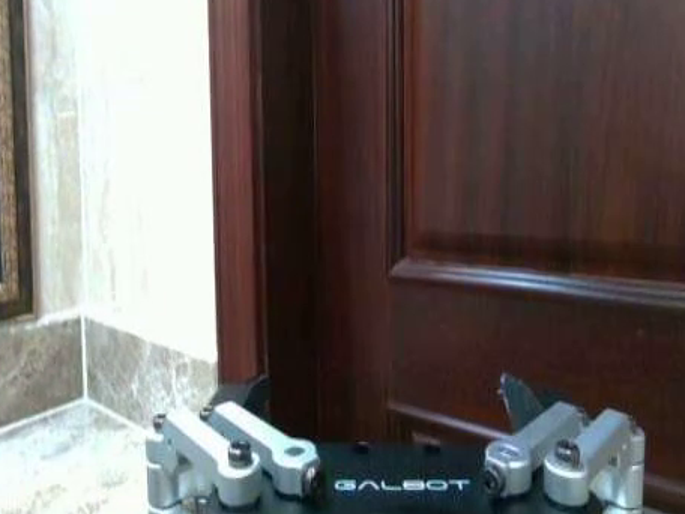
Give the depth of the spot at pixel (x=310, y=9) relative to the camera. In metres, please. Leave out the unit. 0.636
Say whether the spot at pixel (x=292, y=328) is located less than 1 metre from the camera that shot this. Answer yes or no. yes
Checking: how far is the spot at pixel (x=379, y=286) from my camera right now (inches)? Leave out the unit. 24.3
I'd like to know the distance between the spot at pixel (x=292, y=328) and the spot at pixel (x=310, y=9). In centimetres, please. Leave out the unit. 31.4
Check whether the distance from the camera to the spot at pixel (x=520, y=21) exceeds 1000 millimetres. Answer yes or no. no
